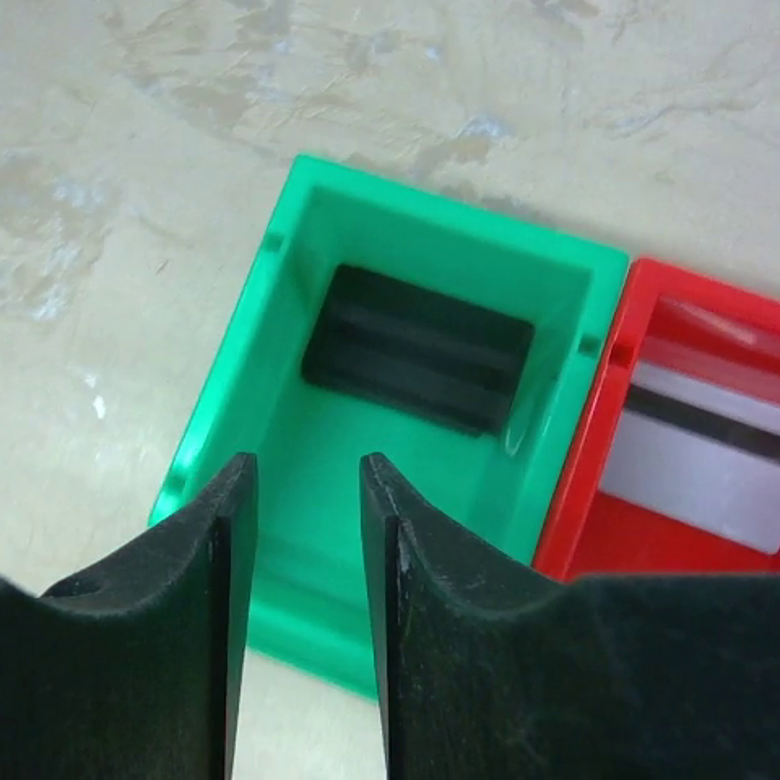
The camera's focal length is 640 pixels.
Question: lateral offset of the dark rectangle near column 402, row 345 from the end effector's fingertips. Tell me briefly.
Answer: Best guess: 4.1 cm to the right.

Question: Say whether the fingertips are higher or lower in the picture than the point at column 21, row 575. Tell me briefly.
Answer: In the picture, the fingertips appear higher than the point at column 21, row 575.

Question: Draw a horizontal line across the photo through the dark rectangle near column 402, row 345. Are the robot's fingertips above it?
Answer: No.

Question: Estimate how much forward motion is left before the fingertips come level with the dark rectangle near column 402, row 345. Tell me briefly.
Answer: Around 11.7 cm to go.

